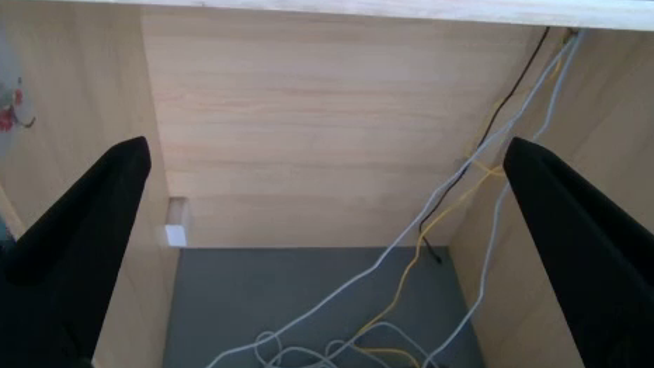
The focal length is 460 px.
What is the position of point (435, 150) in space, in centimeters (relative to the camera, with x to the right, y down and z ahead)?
(24.0, -7.1, 103.6)

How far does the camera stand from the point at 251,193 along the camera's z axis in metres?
1.066

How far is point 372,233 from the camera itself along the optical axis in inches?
48.87

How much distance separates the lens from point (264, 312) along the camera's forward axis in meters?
1.119

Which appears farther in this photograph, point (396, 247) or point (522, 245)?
point (396, 247)

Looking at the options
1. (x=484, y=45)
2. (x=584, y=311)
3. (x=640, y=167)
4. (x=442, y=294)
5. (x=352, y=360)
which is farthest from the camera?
(x=442, y=294)

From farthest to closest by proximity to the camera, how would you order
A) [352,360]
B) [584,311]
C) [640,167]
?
[352,360] > [640,167] > [584,311]

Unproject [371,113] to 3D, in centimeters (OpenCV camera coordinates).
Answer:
(8.8, -14.2, 93.5)

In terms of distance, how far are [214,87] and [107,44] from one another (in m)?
0.270

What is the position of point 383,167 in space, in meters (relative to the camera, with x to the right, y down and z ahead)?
(0.128, -0.034, 1.055)

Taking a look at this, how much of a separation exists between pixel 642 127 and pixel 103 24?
777 mm

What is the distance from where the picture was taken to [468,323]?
46.62 inches

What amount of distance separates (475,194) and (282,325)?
566 mm

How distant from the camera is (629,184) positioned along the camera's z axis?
738mm

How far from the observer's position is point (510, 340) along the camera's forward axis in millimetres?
1042

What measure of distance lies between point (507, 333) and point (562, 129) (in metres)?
0.471

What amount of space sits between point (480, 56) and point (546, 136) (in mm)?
205

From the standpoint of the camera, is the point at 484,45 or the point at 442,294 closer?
the point at 484,45

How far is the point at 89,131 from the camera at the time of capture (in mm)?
525

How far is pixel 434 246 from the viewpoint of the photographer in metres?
1.291

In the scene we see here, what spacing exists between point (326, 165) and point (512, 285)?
0.480 meters

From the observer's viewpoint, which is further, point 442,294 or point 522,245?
point 442,294

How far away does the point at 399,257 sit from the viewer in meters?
1.255
